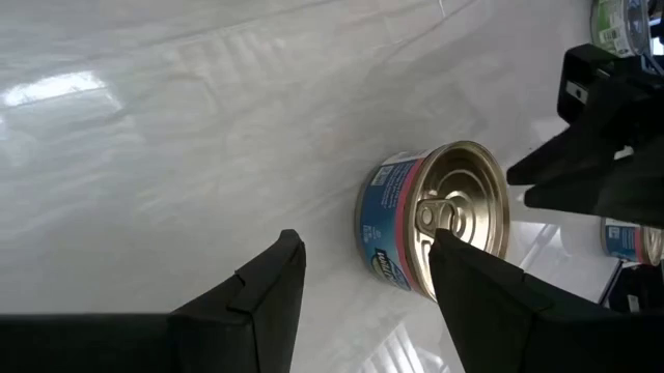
Please report the distance between the lens and the spot at <97, 20>. Use millimeters. A rough figure will do. Number only. 115
Can you estimate how far the spot at <226, 48> is from the spot at <492, 127> in millimeters? A rough figure will do. Number only. 215
distance from the spot at <197, 95> to the spot at <104, 64> in millimeters? A rough figure will do. Number only. 32
